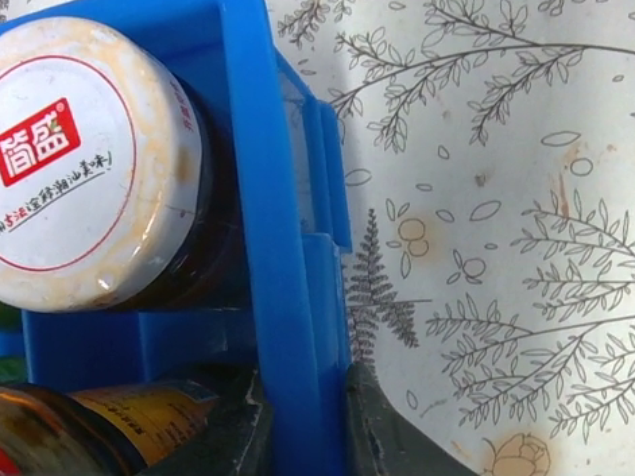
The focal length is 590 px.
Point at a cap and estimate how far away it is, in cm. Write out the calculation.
Pixel: (69, 153)
Endpoints: (47, 311), (85, 21)
Apparent span = sqrt((85 - 47)**2 + (311 - 21)**2) = 292 px
Real span ~ 5.7 cm
Depth = focal length * real span / apparent span = 590 * 5.7 / 292 = 11.5 cm
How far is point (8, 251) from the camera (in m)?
0.117
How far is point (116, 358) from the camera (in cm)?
19.5
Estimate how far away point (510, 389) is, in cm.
18.8
